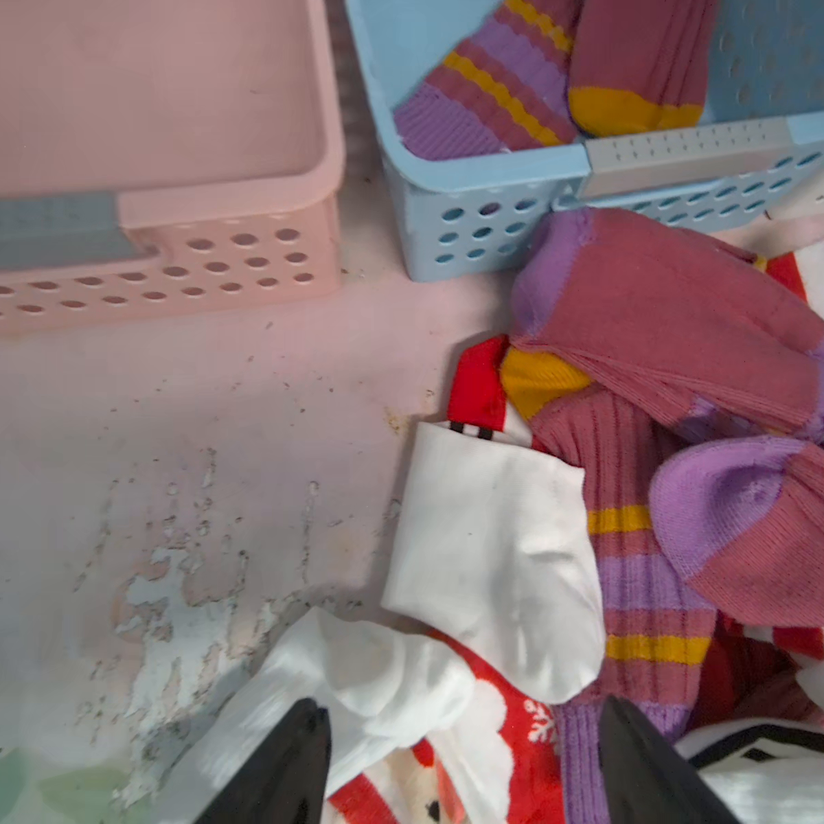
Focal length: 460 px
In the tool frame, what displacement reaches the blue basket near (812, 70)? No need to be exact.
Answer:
Right: 6 in, then up: 5 in, then forward: 8 in.
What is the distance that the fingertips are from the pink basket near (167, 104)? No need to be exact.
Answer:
Around 11 in.
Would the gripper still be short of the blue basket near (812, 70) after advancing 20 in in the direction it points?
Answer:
Nope.
